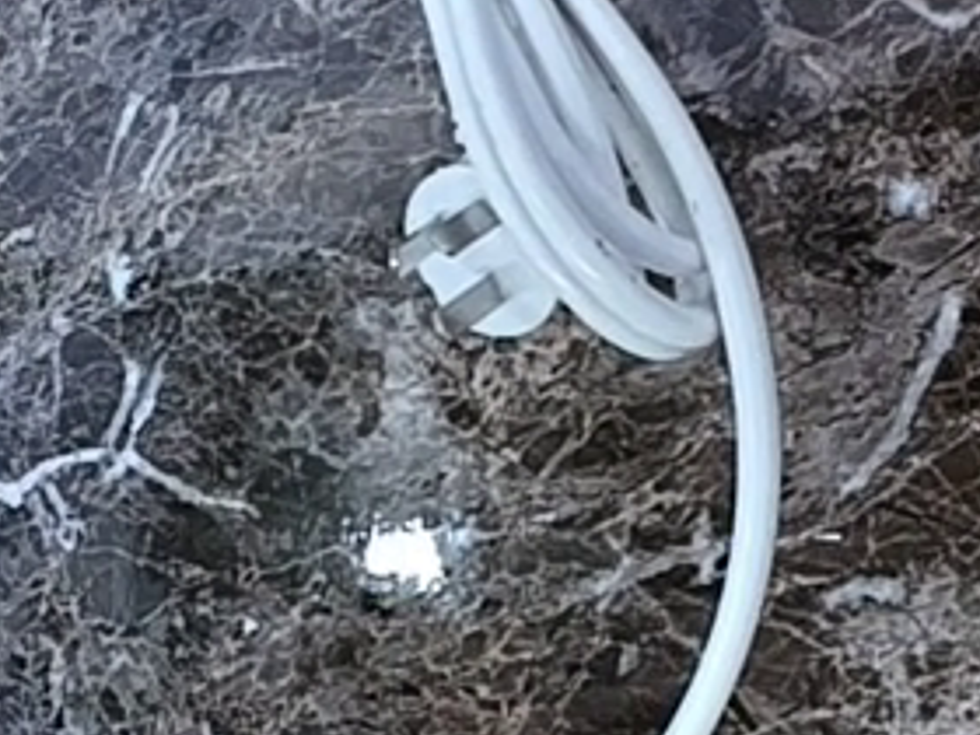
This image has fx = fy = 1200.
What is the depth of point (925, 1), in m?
0.198
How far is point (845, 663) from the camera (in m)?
0.203
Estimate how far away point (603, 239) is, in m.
0.187
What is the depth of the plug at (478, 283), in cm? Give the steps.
True size ≈ 3.4 cm
Endpoints: (418, 187), (513, 338)
Size in pixels = √((513 - 418)² + (338 - 187)²) = 178 px
Distance from the camera = focal length · true size / size in pixels = 1200 · 3.4 / 178 = 22.9 cm
